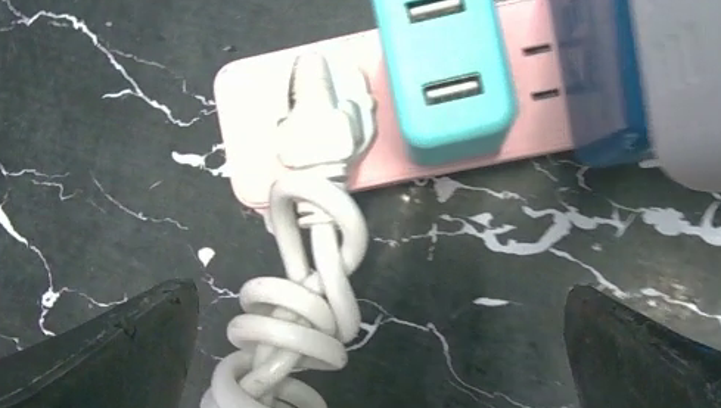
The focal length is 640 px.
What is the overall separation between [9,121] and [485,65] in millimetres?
175

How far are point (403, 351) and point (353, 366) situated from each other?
0.017m

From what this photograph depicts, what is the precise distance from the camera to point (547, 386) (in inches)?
7.89

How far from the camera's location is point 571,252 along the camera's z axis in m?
0.201

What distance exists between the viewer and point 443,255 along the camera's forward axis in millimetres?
206

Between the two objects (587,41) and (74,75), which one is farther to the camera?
(74,75)

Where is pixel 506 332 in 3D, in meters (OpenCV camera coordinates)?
(0.047, 0.041, 0.203)

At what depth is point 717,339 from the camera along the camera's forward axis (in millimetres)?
194

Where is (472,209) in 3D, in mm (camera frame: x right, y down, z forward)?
(36, 2, 205)

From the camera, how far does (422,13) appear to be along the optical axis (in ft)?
0.453

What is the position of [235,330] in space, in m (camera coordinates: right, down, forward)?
(-0.032, 0.033, 0.165)

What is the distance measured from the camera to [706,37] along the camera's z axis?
0.084 meters

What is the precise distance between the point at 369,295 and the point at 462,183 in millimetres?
47

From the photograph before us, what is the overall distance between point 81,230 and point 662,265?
19.3cm

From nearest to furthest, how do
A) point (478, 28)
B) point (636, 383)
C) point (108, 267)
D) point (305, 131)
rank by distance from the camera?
point (636, 383), point (478, 28), point (305, 131), point (108, 267)

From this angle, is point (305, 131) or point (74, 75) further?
point (74, 75)

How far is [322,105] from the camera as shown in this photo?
0.161 metres

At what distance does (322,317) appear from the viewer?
16.3cm

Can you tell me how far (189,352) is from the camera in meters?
0.149

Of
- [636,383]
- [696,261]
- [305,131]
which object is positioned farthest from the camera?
[696,261]

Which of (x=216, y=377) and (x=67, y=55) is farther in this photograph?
(x=67, y=55)

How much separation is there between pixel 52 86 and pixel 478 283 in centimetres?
16.0

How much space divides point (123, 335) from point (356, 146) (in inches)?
2.92
